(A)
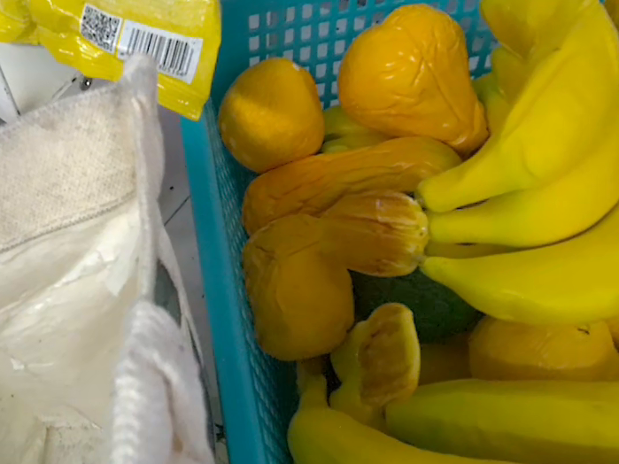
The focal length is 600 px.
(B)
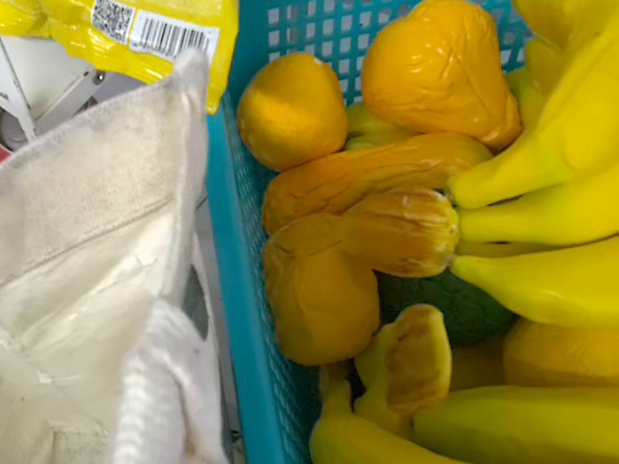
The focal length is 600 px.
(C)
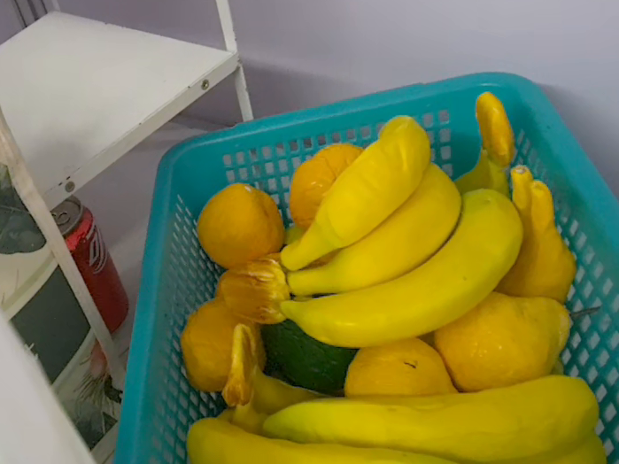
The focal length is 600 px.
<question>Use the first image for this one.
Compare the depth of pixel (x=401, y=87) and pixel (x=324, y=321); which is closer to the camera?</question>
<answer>Pixel (x=324, y=321) is in front.</answer>
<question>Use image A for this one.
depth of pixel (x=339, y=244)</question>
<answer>I'd estimate 0.29 meters.</answer>
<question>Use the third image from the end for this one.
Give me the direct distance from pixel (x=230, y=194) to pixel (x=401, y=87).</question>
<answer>Best guess: 0.11 meters.</answer>
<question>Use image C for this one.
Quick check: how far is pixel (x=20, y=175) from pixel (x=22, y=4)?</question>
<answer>About 0.57 meters, straight-line.</answer>
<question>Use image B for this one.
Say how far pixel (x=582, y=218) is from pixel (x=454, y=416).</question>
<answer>Roughly 0.08 meters.</answer>
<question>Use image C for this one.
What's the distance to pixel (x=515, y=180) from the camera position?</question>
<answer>0.39 meters.</answer>
